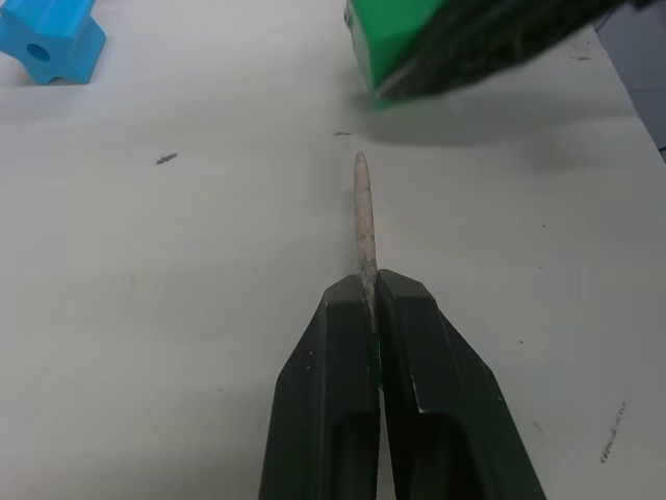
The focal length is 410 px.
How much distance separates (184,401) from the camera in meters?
0.10

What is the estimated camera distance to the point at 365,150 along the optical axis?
137 mm

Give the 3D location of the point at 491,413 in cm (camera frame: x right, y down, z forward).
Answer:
(2.3, 2.4, 6.0)

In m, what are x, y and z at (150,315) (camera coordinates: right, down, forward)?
(-0.051, 0.019, 0.114)

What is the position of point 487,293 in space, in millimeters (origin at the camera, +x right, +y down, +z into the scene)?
(42, 12, 112)

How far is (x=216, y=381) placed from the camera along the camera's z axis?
10.4cm

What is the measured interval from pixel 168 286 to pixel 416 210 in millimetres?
77

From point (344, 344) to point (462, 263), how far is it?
0.200 feet

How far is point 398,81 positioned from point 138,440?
11.5 centimetres

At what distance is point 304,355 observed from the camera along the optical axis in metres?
0.07

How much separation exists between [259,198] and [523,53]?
0.08 metres

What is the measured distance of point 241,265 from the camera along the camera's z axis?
0.390 ft

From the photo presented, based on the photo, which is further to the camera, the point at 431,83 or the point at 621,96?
the point at 621,96

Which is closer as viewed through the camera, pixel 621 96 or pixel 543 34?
pixel 543 34

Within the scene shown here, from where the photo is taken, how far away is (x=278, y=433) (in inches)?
2.32

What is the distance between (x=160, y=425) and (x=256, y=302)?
0.125 ft

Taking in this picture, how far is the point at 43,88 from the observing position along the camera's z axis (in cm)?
16.6

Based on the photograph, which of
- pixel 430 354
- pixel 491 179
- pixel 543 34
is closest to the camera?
pixel 430 354

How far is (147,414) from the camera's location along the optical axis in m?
0.10

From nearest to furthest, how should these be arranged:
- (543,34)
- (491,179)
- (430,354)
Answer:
1. (430,354)
2. (543,34)
3. (491,179)

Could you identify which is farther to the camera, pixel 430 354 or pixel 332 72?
pixel 332 72

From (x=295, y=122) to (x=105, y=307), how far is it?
0.277ft

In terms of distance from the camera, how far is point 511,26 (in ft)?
0.31
